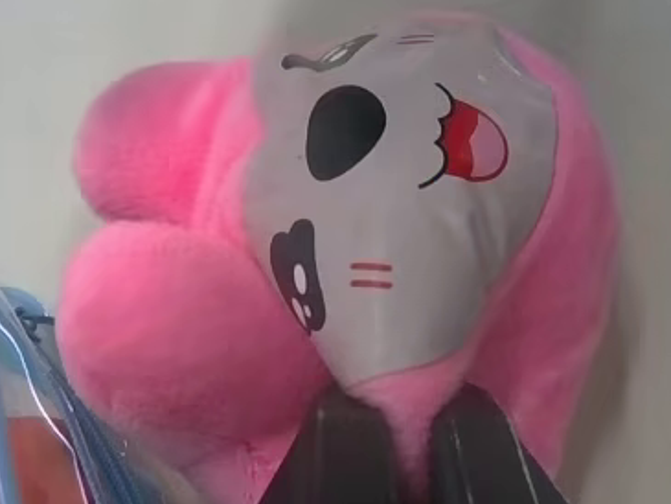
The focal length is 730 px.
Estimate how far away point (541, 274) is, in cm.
9.6
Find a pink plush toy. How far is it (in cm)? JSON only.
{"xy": [375, 212], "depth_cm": 9.0}
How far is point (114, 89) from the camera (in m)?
0.130
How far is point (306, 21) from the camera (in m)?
0.206
